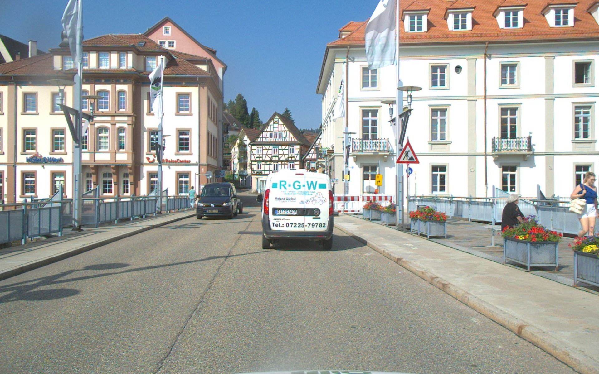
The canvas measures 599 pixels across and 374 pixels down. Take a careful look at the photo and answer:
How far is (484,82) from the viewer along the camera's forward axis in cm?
3285

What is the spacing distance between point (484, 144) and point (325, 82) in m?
15.5

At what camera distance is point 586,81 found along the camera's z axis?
32928 millimetres

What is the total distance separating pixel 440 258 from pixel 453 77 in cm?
2550

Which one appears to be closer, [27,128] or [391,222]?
[391,222]

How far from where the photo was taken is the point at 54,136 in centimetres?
4275

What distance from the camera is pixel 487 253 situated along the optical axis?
1067 centimetres

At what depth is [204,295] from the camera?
6.86 metres

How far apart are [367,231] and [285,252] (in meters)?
5.56

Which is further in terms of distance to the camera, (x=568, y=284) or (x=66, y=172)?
(x=66, y=172)

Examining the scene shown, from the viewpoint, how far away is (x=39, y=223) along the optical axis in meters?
13.6

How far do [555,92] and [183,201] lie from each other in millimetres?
25952

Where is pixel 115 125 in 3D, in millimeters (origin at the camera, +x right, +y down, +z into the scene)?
(-15714, -4639, 41933)

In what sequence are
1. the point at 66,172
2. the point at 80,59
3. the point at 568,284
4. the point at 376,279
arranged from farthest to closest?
the point at 66,172 > the point at 80,59 > the point at 376,279 > the point at 568,284

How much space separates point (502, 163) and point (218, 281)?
28.8 m

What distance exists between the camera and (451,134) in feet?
109

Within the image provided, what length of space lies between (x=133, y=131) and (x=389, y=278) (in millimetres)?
37993

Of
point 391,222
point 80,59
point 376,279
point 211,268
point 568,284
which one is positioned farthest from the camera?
point 391,222

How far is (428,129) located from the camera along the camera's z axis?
33251mm

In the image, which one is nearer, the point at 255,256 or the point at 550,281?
the point at 550,281

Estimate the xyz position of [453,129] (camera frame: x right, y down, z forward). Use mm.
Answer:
(9773, -3434, 33113)

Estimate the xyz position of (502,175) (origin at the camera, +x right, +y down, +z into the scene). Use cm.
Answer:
(1287, -50, 3275)

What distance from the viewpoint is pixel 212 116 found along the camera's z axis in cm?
4736
